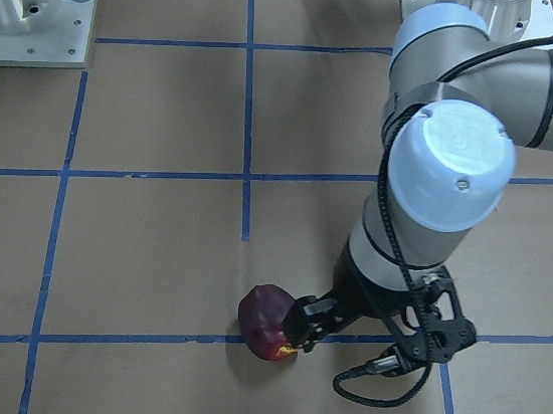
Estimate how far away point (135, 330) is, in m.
0.852
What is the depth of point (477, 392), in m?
0.832
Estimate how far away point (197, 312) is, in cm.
86.5
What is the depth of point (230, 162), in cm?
98.3
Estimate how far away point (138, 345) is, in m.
0.839
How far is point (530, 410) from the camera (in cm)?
82.7
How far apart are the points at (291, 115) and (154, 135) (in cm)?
20.0
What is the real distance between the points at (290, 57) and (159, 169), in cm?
28.4
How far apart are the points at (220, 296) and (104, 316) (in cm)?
14.4
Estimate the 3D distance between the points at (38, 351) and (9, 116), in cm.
36.6
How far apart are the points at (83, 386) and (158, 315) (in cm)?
11.9
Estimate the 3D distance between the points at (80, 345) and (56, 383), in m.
0.051
